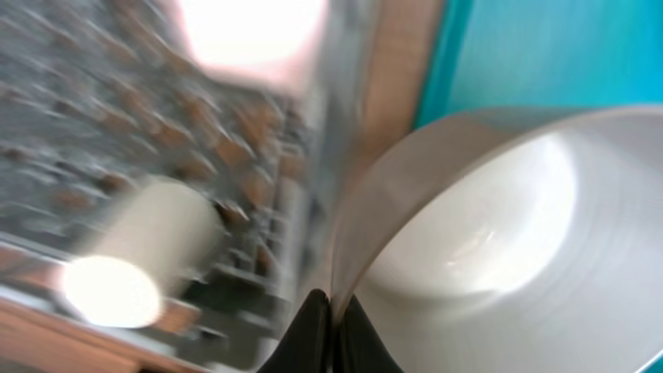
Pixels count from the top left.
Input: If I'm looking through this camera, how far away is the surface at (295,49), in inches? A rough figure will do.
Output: About 8 inches.
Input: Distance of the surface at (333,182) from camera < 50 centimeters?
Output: Yes.
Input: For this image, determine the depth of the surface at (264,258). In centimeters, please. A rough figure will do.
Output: About 26 centimeters.
